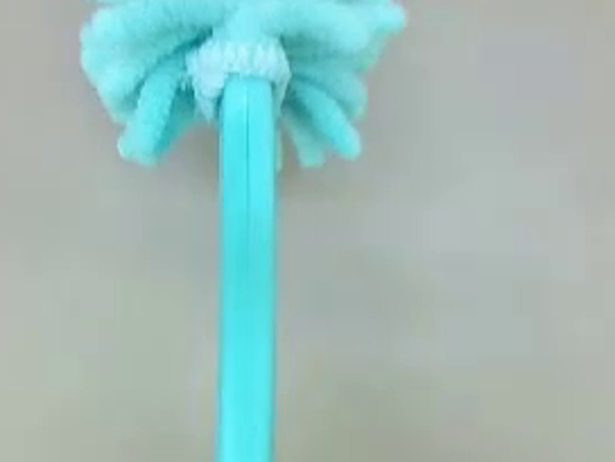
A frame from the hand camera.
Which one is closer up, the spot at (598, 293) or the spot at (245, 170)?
spot at (245, 170)
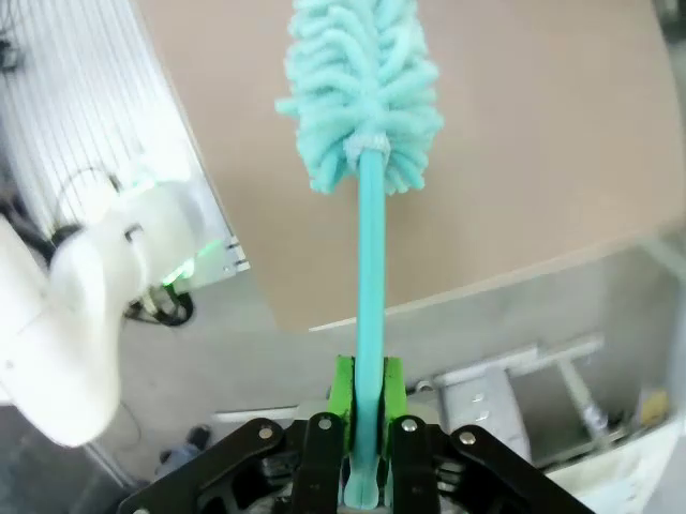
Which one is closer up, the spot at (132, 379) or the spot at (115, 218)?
spot at (115, 218)
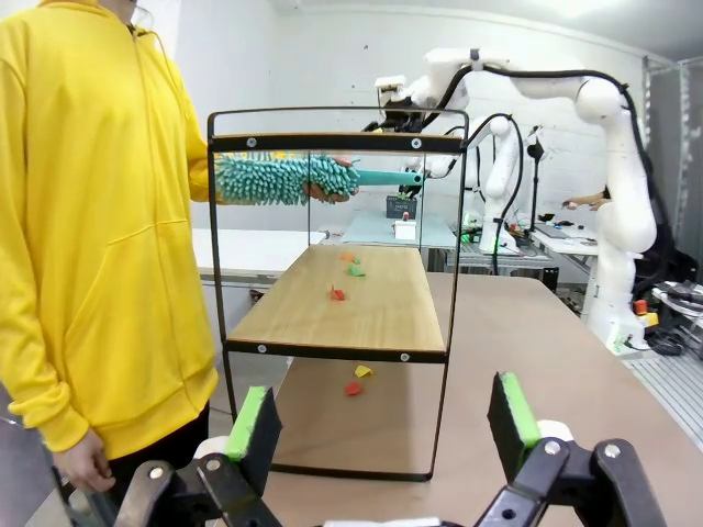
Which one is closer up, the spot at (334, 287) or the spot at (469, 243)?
spot at (334, 287)
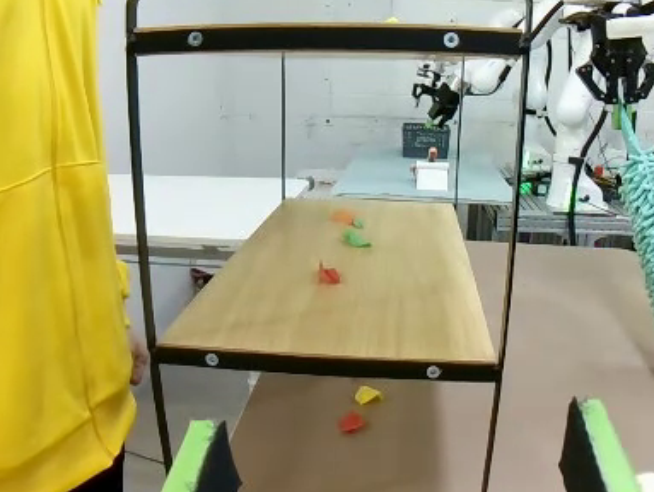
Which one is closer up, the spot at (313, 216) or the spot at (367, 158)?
spot at (313, 216)
